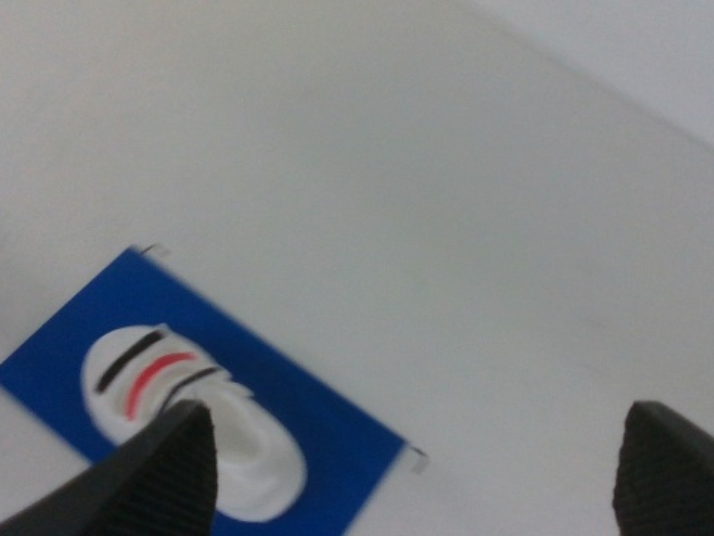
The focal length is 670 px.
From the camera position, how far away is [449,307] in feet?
1.253

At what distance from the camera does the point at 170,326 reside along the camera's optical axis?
371mm

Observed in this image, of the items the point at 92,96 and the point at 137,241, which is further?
the point at 92,96

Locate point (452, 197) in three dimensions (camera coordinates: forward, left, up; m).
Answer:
(0.422, -0.060, 0.044)

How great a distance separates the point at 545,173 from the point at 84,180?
11.44 inches

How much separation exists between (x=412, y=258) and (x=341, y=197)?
61 mm

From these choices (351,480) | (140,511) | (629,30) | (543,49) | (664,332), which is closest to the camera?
(140,511)

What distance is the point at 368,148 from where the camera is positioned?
0.441 metres

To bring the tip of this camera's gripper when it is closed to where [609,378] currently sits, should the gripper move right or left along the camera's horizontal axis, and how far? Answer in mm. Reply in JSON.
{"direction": "right", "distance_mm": 126}

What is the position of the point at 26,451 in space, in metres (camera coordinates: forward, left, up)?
(0.337, 0.163, -0.091)

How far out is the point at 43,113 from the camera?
448mm

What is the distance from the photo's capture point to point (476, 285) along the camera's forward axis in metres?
0.390

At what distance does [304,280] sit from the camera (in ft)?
1.272

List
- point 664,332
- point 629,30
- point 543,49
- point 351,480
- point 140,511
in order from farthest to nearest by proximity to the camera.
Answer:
1. point 543,49
2. point 629,30
3. point 664,332
4. point 351,480
5. point 140,511

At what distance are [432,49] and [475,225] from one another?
0.154m

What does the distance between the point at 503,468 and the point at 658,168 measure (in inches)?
9.03

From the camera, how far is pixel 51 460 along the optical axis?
336mm

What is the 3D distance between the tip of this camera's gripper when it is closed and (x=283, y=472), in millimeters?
213

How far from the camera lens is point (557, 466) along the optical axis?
33.7cm

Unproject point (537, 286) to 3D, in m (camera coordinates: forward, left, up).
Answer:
(0.390, -0.106, -0.011)

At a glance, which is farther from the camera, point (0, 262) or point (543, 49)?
point (543, 49)

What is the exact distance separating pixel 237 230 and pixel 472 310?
0.147m

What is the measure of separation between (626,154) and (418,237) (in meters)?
0.157

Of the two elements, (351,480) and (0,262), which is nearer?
(351,480)

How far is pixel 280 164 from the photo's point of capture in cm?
43.2

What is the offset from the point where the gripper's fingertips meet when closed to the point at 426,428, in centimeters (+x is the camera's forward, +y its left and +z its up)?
(22.7, -2.5, -5.0)

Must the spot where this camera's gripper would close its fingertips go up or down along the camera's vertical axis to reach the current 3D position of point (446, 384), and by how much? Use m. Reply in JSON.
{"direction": "down", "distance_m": 0.030}
